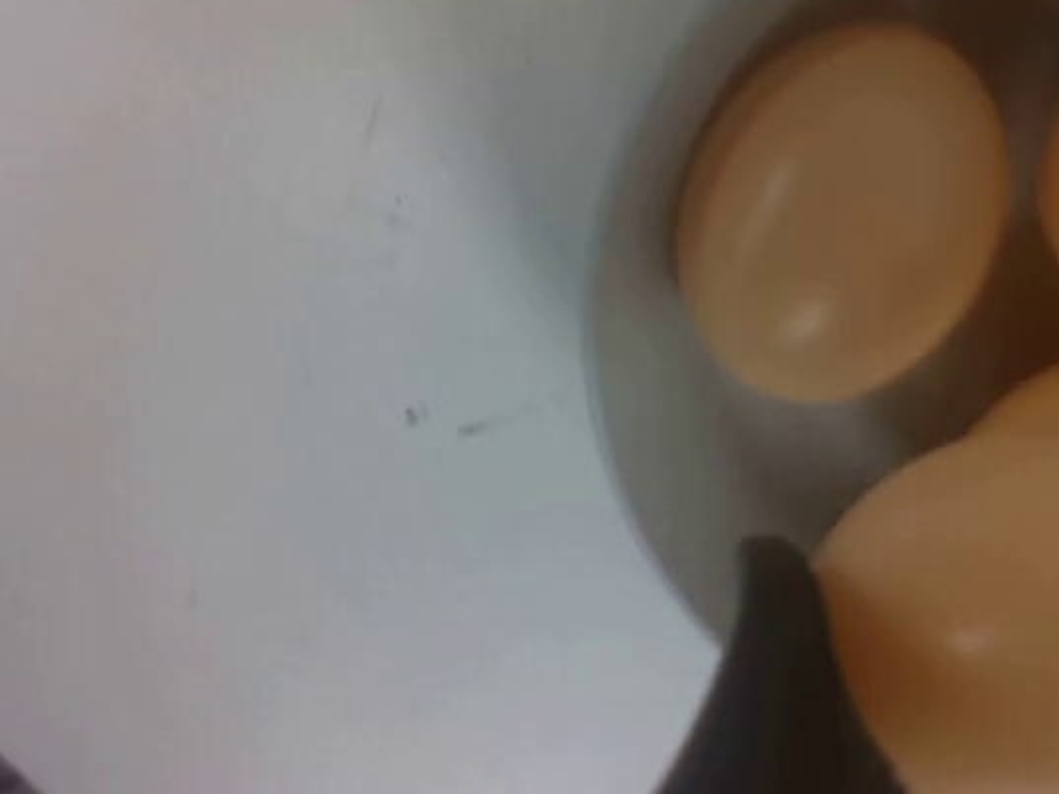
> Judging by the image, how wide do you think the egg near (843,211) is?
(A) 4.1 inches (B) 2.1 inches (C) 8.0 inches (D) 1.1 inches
B
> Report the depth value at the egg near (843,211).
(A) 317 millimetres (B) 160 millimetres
B
